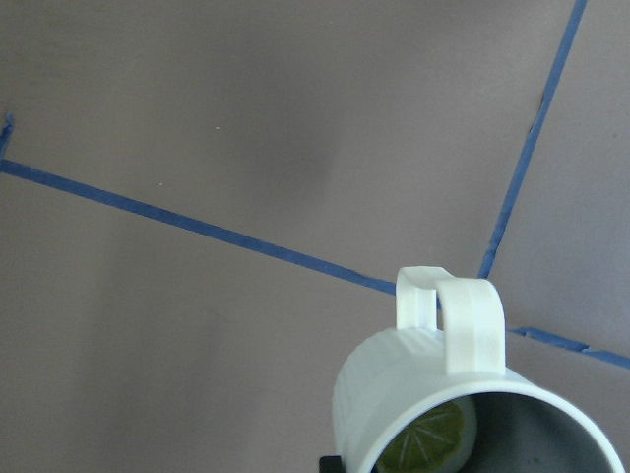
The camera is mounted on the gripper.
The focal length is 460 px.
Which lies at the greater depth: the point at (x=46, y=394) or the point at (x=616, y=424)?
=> The point at (x=616, y=424) is further away.
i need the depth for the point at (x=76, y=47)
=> Roughly 339 mm from the viewpoint.
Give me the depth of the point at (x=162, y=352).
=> Maybe 374 mm.
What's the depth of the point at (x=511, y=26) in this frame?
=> 376 mm from the camera.
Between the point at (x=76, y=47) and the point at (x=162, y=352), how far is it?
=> They're about 243 mm apart.
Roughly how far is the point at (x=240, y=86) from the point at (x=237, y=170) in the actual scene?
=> Somewhere around 65 mm.
